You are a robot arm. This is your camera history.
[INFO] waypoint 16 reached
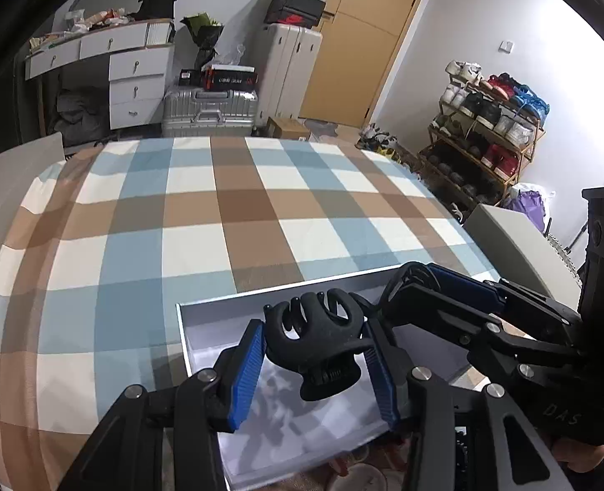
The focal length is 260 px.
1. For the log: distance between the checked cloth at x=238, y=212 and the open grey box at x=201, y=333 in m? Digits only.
0.161
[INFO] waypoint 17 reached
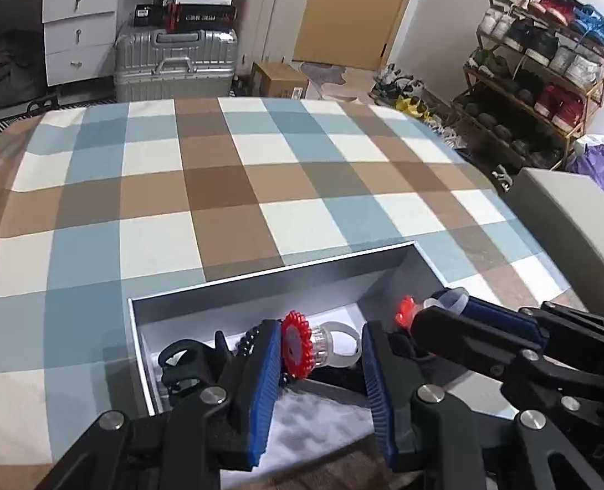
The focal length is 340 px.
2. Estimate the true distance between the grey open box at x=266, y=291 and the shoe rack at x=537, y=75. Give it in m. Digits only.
1.641
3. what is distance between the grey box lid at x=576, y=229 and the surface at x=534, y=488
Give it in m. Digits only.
0.458
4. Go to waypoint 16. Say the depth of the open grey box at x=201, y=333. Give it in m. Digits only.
0.148
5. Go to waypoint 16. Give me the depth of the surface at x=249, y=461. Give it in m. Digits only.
0.114
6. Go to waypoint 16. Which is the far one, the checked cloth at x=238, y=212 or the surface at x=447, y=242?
surface at x=447, y=242
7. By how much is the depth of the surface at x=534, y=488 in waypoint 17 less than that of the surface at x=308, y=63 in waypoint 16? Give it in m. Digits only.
1.165
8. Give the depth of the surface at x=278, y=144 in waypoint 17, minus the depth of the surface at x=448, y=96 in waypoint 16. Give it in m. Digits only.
-0.779
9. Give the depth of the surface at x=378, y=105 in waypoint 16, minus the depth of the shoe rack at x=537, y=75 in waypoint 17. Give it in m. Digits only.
0.953
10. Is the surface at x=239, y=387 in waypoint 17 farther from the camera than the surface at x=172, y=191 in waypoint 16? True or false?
false
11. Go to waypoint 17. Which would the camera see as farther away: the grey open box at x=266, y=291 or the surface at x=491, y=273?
surface at x=491, y=273
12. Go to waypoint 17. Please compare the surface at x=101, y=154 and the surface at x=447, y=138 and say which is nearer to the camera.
surface at x=101, y=154
